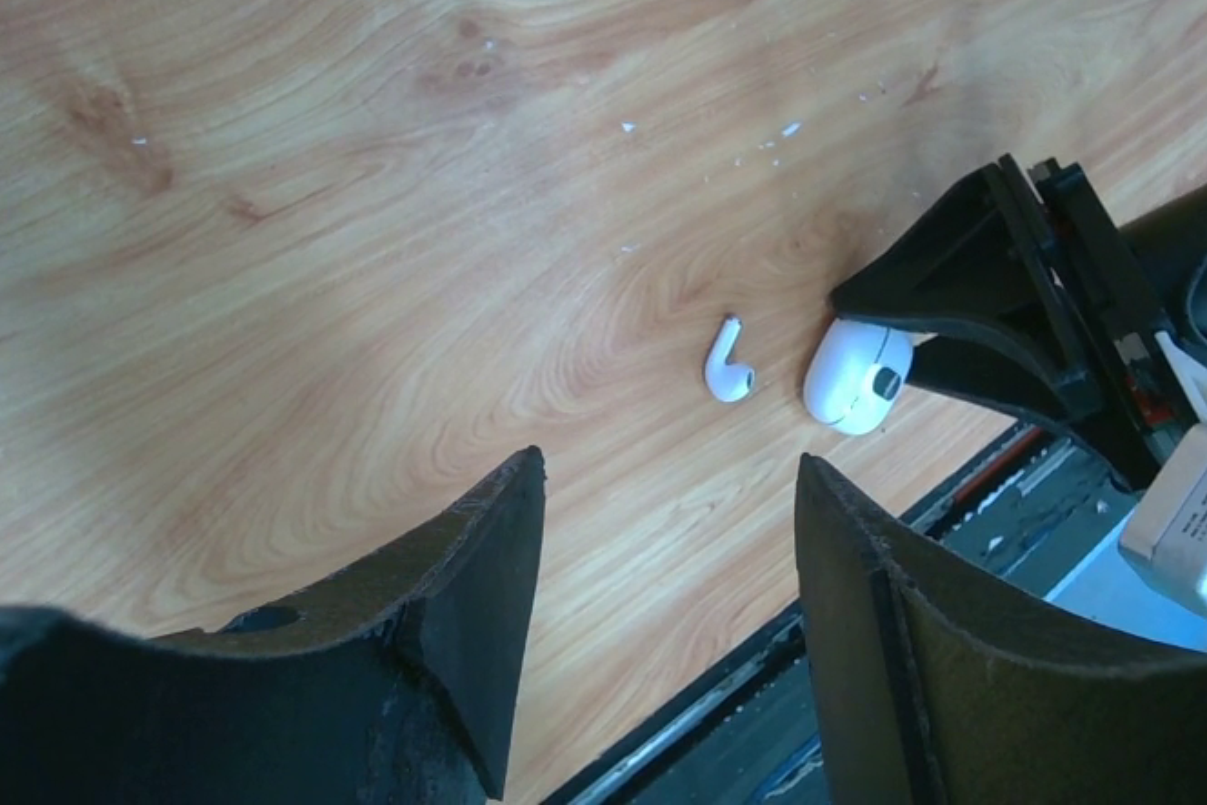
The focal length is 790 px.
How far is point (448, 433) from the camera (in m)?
0.253
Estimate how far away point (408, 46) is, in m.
0.213
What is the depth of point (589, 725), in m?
0.327
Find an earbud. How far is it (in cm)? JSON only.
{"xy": [728, 377], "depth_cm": 29.9}
